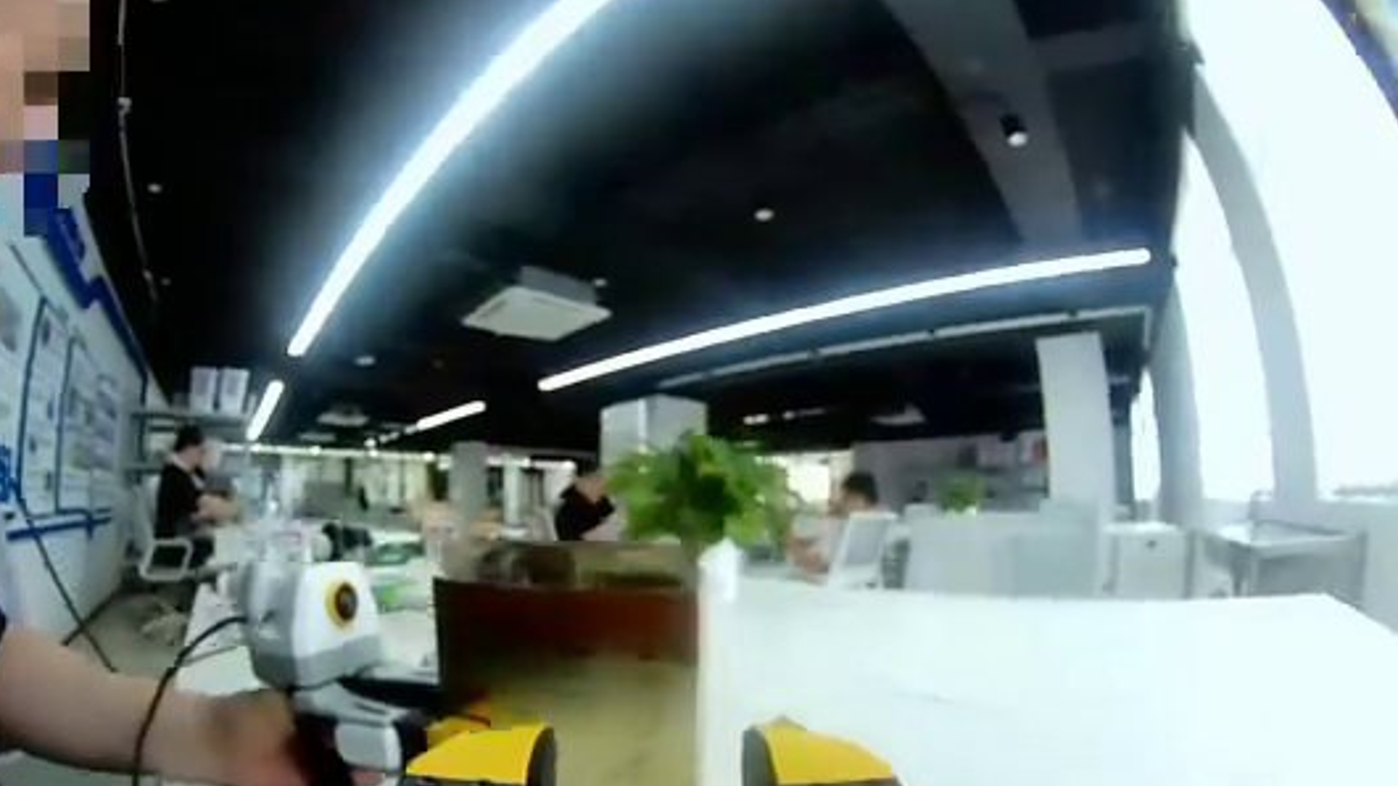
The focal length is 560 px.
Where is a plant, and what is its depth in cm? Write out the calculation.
Position in the image: (705, 491)
Edge pixels: (620, 503), (785, 480)
Apparent size = √((785 - 620)² + (503 - 480)²) = 167 px
Real size ≈ 30.1 cm
Depth = focal length × real size / apparent size = 560 × 30.1 / 167 = 100.9 cm
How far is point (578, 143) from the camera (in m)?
2.598
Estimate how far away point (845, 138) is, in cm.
244.9
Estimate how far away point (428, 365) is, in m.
5.245
